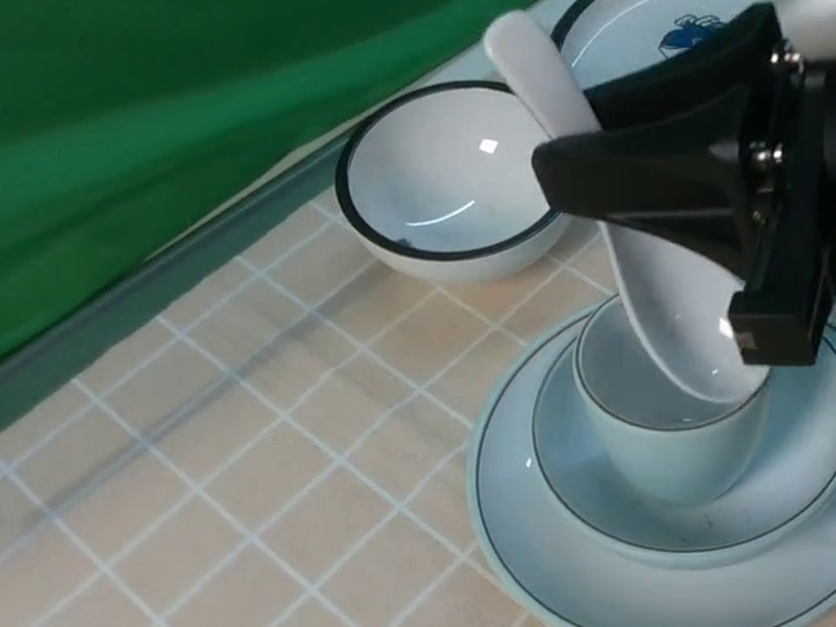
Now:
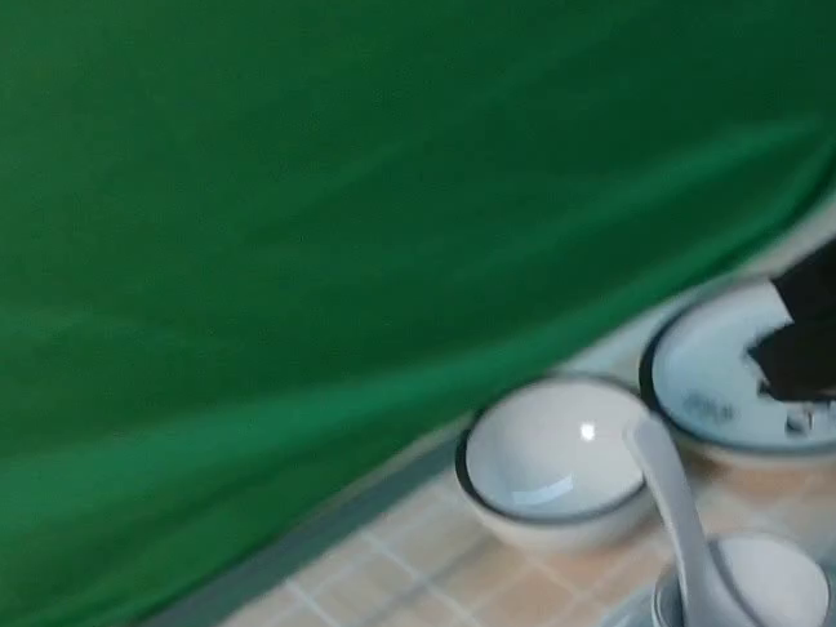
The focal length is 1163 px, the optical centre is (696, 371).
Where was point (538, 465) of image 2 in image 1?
[432, 183]
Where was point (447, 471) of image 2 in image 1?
[326, 194]
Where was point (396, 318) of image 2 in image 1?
[248, 2]
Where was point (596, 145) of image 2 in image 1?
out of view
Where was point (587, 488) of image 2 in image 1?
[490, 208]
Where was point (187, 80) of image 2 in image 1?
out of view
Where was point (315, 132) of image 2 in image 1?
out of view
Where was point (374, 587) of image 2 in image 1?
[259, 320]
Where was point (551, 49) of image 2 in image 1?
out of view
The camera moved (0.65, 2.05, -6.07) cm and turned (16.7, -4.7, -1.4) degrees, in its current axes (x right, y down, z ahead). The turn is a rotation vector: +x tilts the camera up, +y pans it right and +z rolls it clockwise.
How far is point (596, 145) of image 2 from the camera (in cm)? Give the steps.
Match in image 1: out of view, so can't triangulate
Depth by eye ≈ 75.9 cm
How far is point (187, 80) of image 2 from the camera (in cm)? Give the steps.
Match in image 1: out of view, so can't triangulate
Depth by eye ≈ 57.2 cm
